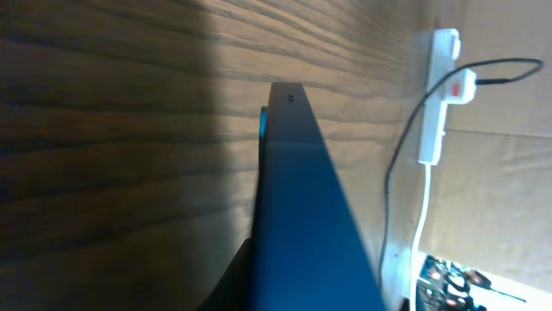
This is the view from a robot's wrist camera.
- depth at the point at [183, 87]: 8.8cm
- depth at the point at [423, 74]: 40.0cm
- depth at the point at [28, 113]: 5.9cm
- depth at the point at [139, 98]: 7.8cm
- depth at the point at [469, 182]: 77.6cm
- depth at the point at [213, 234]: 10.8cm
